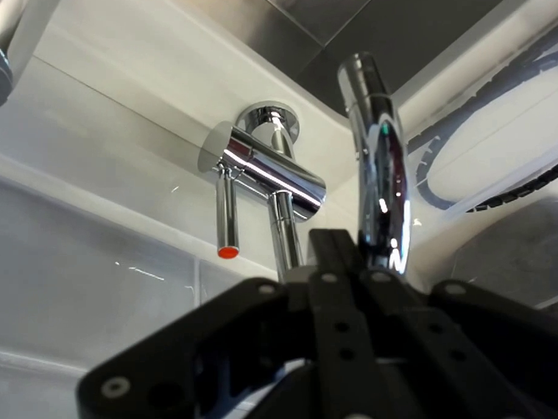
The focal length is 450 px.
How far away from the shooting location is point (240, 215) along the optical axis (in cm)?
33.5

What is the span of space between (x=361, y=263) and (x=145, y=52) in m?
0.25

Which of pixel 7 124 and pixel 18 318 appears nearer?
pixel 18 318

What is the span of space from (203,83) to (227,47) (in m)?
0.03

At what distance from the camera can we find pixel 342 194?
44.7 centimetres

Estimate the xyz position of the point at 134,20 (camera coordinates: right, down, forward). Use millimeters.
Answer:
(-98, -128, 296)

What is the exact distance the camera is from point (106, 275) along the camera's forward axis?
0.864 feet

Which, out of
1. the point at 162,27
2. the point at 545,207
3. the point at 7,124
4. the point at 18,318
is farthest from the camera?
the point at 545,207

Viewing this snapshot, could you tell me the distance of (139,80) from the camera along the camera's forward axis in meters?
0.33

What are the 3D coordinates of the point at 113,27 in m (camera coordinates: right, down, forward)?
(-0.113, -0.124, 0.298)

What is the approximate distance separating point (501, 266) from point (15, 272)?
46.6cm

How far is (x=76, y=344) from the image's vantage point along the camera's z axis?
228mm

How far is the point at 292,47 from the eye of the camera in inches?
19.55

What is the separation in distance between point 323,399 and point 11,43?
21.8cm

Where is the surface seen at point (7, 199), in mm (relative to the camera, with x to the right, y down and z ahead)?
(-153, -6, 241)

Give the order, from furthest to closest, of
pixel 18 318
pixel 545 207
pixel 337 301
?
pixel 545 207 → pixel 18 318 → pixel 337 301

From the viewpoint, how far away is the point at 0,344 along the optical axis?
20.1 cm

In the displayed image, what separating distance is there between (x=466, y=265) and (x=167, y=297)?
377 millimetres

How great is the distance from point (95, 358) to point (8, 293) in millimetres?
56

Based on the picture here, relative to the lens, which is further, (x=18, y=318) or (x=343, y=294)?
(x=18, y=318)

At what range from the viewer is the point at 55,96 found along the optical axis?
29.9 cm

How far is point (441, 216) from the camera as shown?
469mm

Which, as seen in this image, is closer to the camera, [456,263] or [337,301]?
[337,301]
